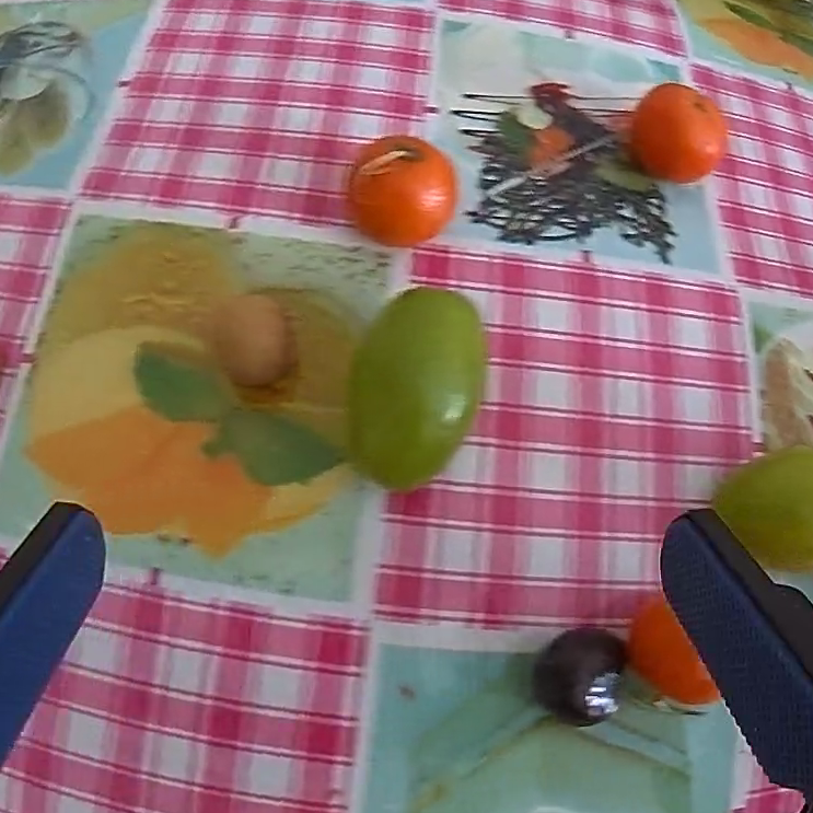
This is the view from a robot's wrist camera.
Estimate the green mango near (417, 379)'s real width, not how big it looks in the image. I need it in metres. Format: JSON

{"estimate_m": 0.035}

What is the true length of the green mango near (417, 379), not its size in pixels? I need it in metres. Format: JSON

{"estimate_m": 0.055}

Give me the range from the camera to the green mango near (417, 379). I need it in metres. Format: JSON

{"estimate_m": 0.174}

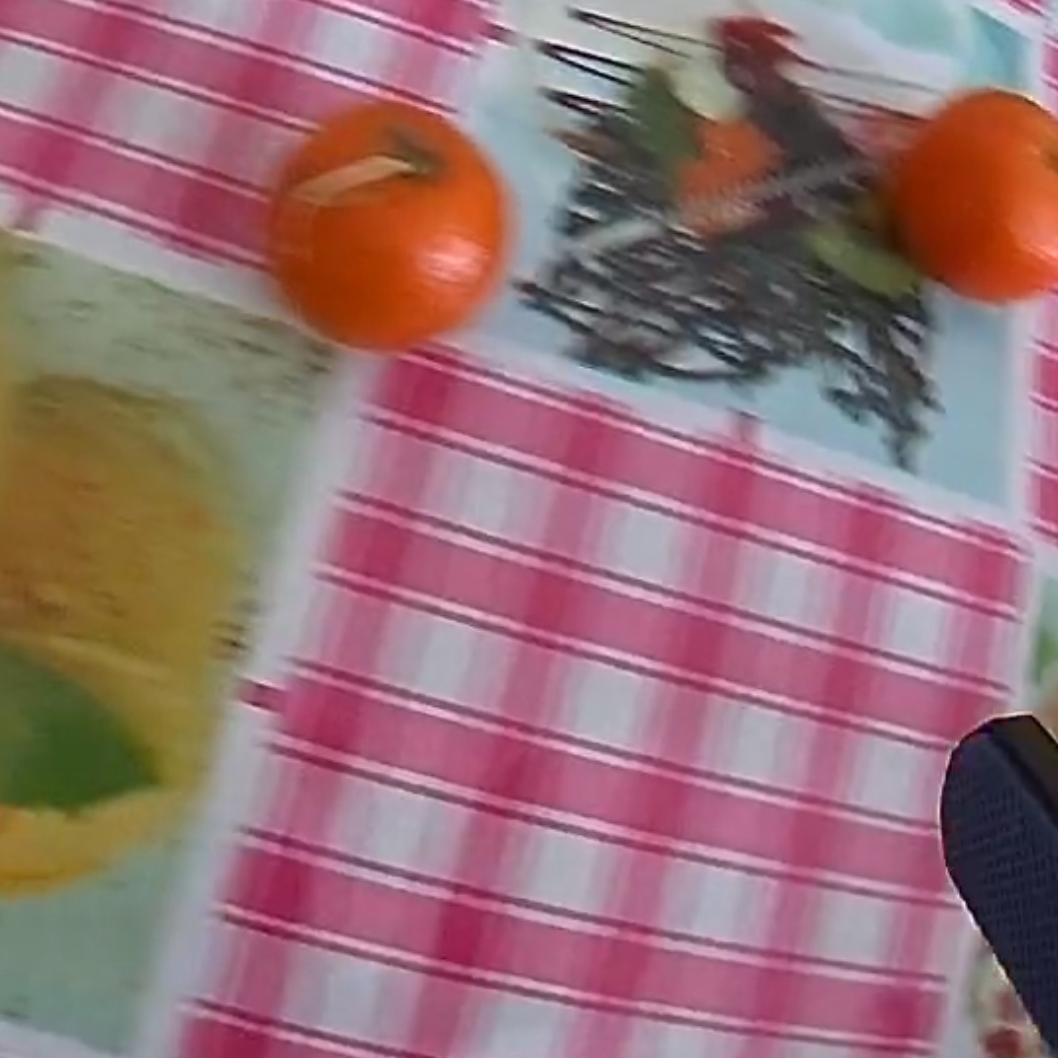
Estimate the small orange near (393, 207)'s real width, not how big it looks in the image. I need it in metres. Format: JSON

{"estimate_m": 0.034}

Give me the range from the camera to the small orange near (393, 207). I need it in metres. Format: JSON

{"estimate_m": 0.167}

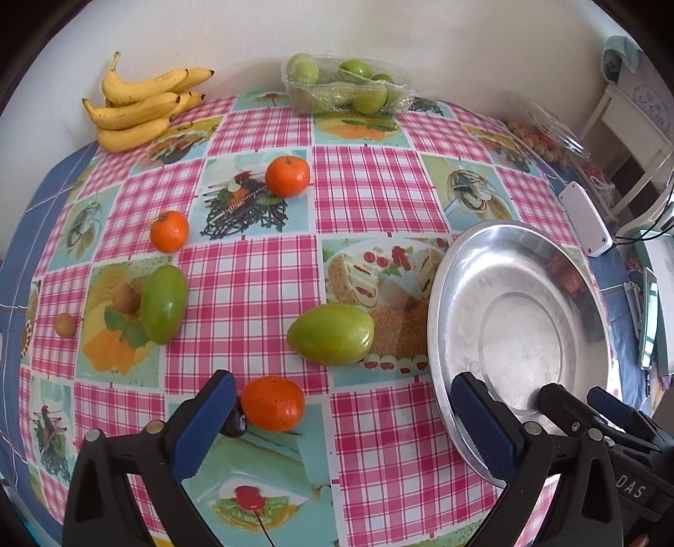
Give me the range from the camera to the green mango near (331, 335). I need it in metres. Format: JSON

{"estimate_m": 0.146}

